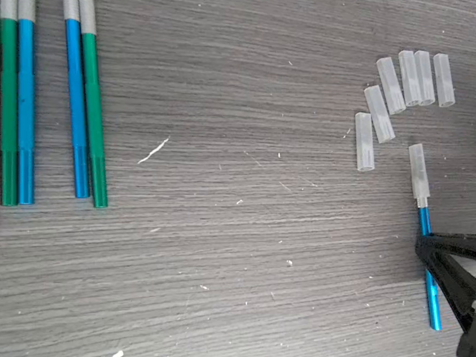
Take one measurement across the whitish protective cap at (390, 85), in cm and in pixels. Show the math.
Physical span: about 4.3 cm
Edges: (383, 57), (398, 112)
Apparent span = sqrt((398 - 383)^2 + (112 - 57)^2) = 57 px
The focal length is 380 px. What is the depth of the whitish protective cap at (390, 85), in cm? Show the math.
Distance from the camera = focal length * physical span / apparent span = 380 * 4.3 / 57 = 28.7 cm
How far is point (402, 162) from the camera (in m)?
0.306
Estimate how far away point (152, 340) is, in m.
0.230
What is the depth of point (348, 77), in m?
0.290
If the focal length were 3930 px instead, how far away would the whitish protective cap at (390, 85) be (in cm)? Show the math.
Distance from the camera = focal length * physical span / apparent span = 3930 * 4.3 / 57 = 296.5 cm
